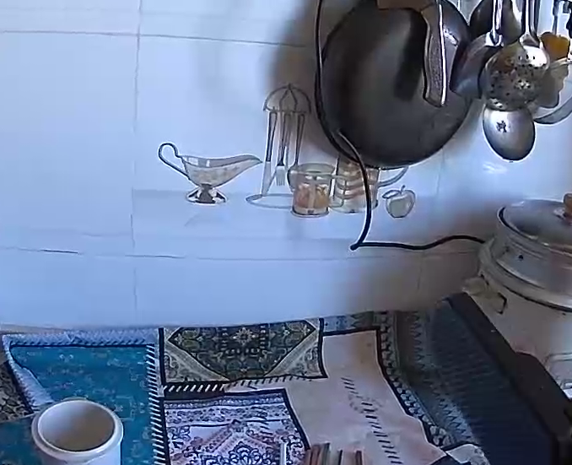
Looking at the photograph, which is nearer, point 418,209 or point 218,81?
point 218,81

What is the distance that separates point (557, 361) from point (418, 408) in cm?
20.8

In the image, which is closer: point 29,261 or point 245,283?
point 29,261

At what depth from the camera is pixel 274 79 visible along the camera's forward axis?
0.641 meters

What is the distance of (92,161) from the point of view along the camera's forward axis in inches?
24.59

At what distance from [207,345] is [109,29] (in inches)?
18.09

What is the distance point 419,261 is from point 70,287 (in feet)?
1.719

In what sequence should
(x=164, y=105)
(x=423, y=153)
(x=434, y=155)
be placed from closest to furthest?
(x=164, y=105) < (x=423, y=153) < (x=434, y=155)

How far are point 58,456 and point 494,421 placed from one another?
1.501 feet

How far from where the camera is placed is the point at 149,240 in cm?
68.3

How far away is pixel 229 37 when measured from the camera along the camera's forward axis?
608 mm

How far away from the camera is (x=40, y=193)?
0.623 meters

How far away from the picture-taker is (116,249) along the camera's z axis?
26.65 inches

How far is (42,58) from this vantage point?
560 mm

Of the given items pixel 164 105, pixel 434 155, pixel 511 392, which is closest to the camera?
pixel 511 392

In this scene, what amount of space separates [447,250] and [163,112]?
0.488 m

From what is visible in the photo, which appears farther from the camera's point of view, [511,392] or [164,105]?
[164,105]

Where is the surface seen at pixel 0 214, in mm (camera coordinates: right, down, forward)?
(-379, -14, 619)

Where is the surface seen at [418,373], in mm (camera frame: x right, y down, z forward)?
(208, 221, 768)

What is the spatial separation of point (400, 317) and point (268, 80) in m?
0.428

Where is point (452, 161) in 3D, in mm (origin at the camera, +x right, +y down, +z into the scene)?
(253, -100, 751)

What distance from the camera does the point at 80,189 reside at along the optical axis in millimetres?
635

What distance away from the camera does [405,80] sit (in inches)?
23.67
